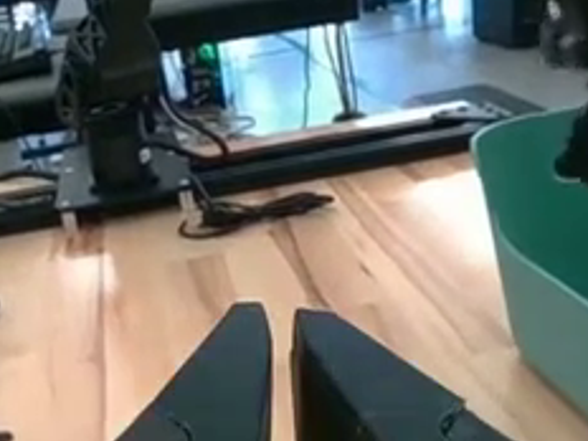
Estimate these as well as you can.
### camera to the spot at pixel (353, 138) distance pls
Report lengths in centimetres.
84.6

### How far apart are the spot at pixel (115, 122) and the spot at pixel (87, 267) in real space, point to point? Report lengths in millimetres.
153

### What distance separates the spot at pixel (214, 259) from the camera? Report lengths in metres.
0.643

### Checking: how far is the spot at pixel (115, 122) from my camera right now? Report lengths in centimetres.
73.7

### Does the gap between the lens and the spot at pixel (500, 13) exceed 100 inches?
Yes

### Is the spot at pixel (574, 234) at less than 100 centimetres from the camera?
Yes

